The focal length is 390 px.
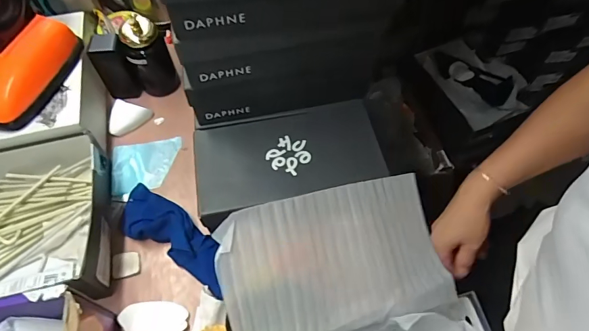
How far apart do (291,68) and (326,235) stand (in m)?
0.243

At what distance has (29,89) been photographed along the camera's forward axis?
63.6 centimetres

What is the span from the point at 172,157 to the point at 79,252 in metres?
0.219

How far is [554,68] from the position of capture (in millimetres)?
1303

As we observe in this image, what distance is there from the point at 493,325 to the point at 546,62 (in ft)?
3.728

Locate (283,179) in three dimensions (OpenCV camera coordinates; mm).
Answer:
(-18, 22, 600)

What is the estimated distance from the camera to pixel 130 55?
70.6 cm

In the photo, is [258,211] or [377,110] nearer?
[258,211]

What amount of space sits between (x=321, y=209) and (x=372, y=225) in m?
0.073

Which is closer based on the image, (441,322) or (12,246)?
(441,322)

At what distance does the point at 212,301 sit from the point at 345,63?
0.423m

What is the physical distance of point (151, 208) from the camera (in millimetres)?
650

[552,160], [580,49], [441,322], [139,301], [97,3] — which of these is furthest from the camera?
[580,49]

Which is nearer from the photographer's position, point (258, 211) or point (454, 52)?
point (258, 211)

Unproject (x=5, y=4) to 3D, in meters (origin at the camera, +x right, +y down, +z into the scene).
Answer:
(-0.436, -0.242, 0.590)

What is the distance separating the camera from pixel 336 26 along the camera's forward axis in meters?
0.515

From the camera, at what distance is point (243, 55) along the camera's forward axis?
1.725 ft

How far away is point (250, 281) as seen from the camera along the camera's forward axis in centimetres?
45.8

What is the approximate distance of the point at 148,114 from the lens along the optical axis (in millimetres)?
768

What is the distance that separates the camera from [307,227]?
48.1cm

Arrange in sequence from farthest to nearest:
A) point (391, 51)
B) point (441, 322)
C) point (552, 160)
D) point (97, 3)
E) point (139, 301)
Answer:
point (391, 51)
point (97, 3)
point (139, 301)
point (441, 322)
point (552, 160)

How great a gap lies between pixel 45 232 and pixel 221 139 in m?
0.319

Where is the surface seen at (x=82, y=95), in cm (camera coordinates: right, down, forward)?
(-36.5, -12.1, 67.5)
